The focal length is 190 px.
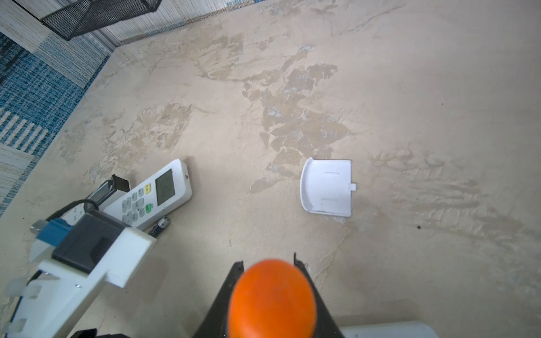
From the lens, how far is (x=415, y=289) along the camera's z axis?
0.424 feet

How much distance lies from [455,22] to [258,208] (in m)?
0.271

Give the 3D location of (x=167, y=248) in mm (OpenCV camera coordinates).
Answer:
(-112, 86, 213)

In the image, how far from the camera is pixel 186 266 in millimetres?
197

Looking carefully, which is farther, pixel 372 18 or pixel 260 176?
pixel 372 18

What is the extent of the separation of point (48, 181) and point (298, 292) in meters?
0.550

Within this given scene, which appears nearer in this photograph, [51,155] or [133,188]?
[133,188]

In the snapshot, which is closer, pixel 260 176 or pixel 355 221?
pixel 355 221

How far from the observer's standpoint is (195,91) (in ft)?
1.037

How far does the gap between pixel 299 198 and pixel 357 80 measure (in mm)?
140

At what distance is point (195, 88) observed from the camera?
0.320 meters

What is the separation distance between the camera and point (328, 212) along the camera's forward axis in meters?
0.166

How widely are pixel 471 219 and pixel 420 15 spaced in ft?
0.700

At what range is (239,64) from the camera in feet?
0.992

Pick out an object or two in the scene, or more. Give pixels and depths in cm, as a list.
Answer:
- white curved plastic battery cover (326, 189): 17.3 cm
- black cylindrical battery (160, 226): 22.2 cm
- grey display (165, 185): 23.1 cm

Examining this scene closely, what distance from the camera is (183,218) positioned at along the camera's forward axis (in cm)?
22.2

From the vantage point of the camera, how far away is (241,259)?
7.05 inches

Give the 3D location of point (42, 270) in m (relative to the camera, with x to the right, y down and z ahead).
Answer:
(-0.130, 0.056, 0.110)
